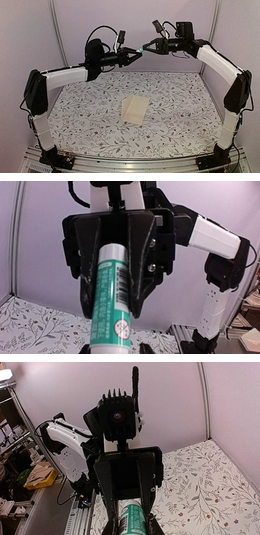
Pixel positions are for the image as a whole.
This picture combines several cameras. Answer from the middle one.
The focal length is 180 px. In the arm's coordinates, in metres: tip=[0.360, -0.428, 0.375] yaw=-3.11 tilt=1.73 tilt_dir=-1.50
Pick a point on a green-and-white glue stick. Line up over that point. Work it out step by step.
Green-and-white glue stick: pixel (109, 314)
Where the gripper would land: (116, 350)
Offset right in the image ≈ -0.009 m
Offset up in the image ≈ -0.005 m, ignoring height (the point only appears above the landing spot because of the viewpoint)
Image right, in the arm's axes = (cos(yaw), sin(yaw)) = (cos(-3.11), sin(-3.11)) = (-1.000, -0.032)
Image up, in the arm's axes = (-sin(yaw), cos(yaw)) = (0.032, -1.000)
Move = offset right × image right + offset up × image up = -0.009 × (-1.000, -0.032) + (-0.005) × (0.032, -1.000) = (0.009, 0.005) m
New position = tip + move = (0.360, -0.428) + (0.009, 0.005) = (0.369, -0.423) m
Distance to move = √(0.009² + 0.005²) = 0.010 m
Lined up before the move (within 0.02 m)? 0.010 < 0.02, so yes
